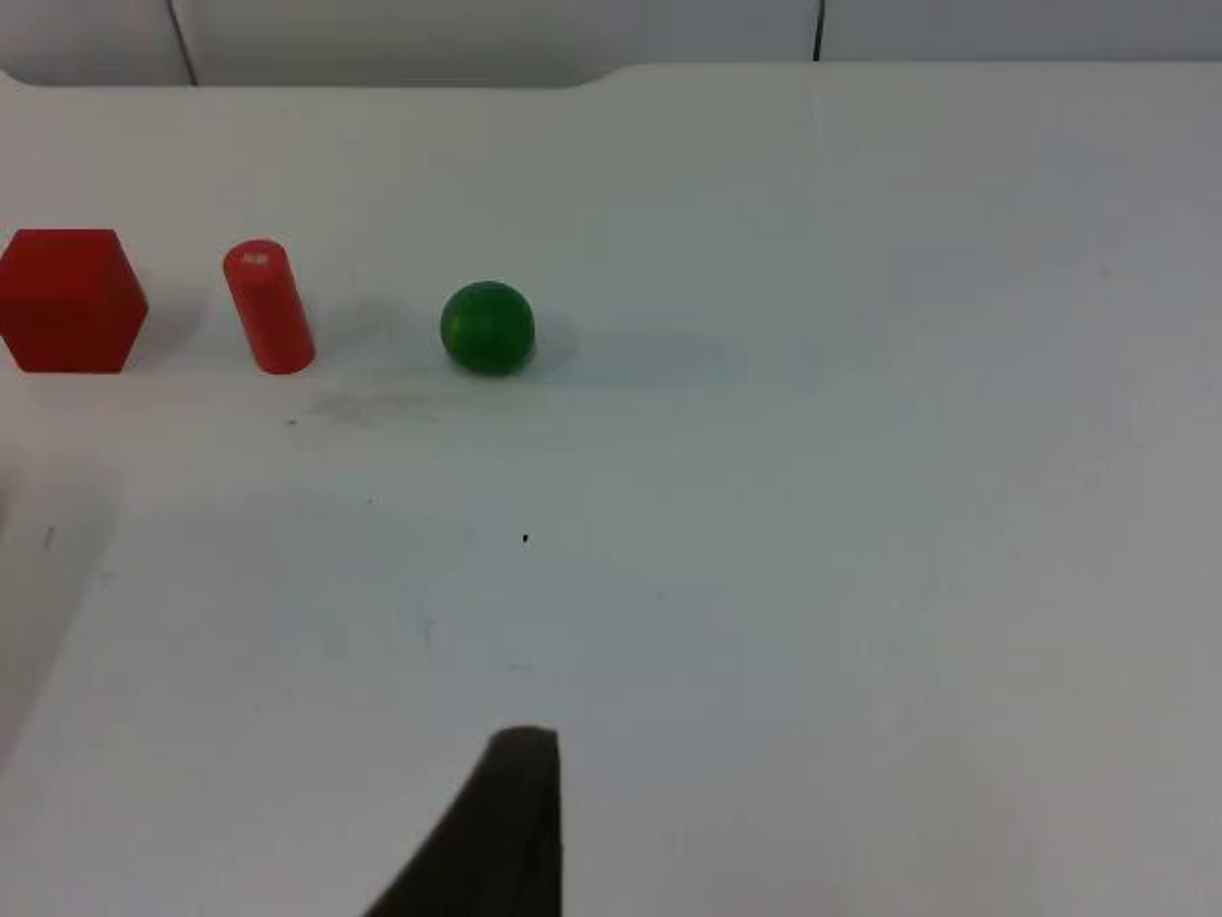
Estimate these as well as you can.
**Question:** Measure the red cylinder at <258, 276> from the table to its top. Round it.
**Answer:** 6 centimeters

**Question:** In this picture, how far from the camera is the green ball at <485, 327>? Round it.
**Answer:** 54 centimeters

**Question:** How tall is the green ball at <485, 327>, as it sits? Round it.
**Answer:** 4 centimeters

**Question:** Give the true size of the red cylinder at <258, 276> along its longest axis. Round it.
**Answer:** 6 centimeters

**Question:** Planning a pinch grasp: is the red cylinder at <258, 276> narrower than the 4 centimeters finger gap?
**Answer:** yes

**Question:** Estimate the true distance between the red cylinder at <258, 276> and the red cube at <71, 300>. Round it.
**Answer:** 9 centimeters

